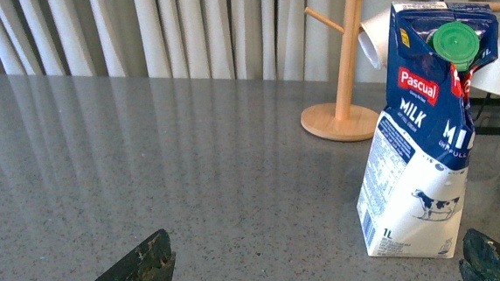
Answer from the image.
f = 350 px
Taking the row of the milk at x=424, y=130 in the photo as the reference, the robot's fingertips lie below it.
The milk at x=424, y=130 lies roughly 0.177 meters from the fingertips.
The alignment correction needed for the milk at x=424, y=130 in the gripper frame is 0.093 meters right and 0.035 meters down.
